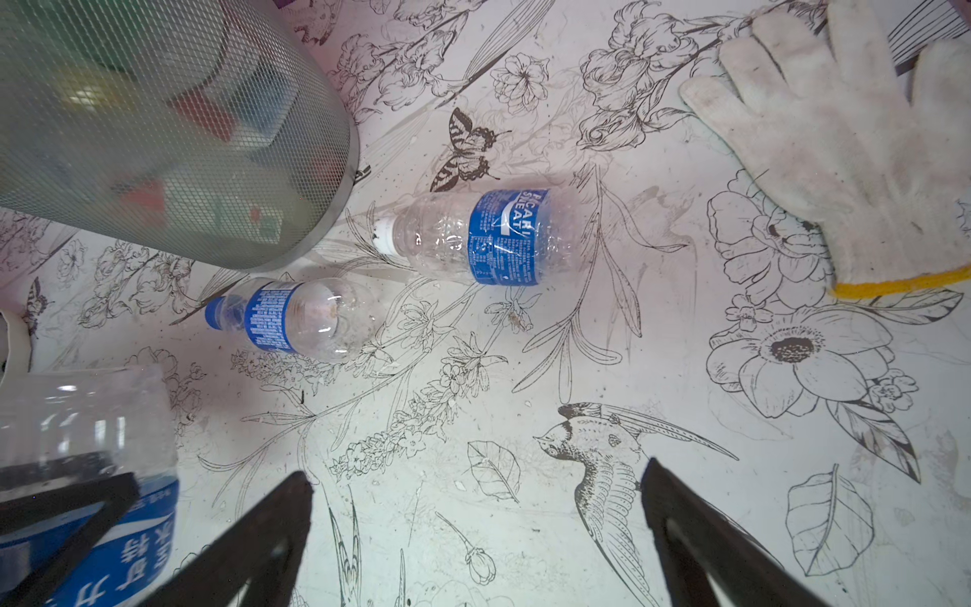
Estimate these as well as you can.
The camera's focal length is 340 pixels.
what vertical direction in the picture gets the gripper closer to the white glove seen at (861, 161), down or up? up
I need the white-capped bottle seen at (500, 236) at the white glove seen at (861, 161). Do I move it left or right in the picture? right
